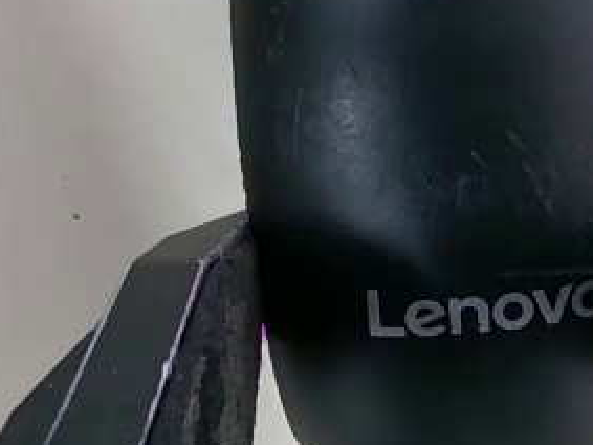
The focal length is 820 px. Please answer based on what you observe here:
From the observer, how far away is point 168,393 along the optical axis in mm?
63

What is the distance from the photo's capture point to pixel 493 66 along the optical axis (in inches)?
3.29

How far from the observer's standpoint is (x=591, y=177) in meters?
0.082

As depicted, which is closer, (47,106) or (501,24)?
(501,24)

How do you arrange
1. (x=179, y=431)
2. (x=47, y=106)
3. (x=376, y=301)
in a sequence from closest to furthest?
(x=179, y=431)
(x=376, y=301)
(x=47, y=106)

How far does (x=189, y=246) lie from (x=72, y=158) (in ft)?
0.176

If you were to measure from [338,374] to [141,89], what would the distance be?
6.1 centimetres

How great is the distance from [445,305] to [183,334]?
29 mm

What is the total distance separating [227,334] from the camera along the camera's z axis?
8.2 cm

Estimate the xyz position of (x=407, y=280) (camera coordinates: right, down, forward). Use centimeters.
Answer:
(1.2, 0.6, 8.4)

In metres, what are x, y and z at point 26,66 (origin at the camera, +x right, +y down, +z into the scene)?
(-0.042, -0.025, 0.133)

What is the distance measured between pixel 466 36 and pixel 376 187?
19mm

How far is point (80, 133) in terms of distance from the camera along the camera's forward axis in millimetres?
131

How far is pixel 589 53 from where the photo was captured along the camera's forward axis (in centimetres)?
8.4

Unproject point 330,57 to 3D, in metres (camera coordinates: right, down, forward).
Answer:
(0.004, -0.018, 0.088)

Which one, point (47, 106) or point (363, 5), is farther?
point (47, 106)

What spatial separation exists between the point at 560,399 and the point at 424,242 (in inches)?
0.87

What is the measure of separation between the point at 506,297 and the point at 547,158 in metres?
0.015

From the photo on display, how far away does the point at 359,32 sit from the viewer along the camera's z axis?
0.286ft

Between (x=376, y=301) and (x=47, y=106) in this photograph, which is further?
(x=47, y=106)

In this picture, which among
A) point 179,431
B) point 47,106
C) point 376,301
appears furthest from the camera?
point 47,106

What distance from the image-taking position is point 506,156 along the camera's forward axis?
0.271 feet

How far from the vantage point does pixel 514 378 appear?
84 millimetres
